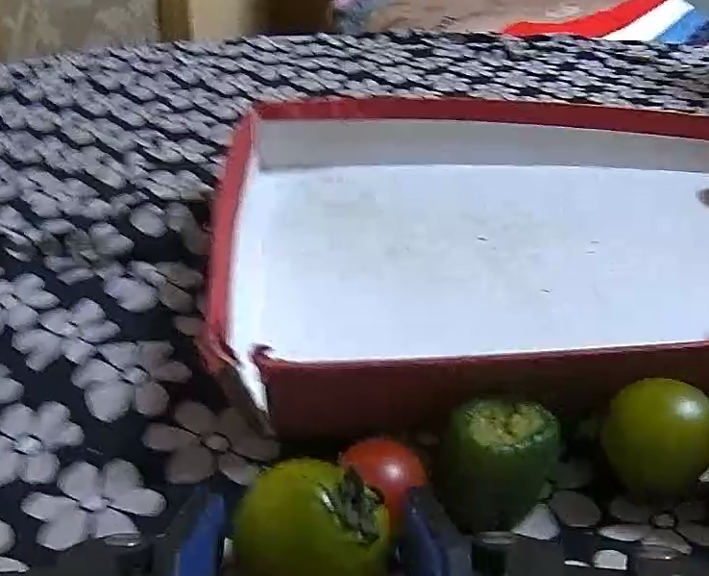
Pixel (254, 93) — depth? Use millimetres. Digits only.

497

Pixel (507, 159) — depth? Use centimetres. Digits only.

36.4

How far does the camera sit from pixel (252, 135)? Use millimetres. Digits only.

328

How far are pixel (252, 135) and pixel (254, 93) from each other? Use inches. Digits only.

7.2

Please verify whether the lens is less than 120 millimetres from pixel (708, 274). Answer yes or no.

no

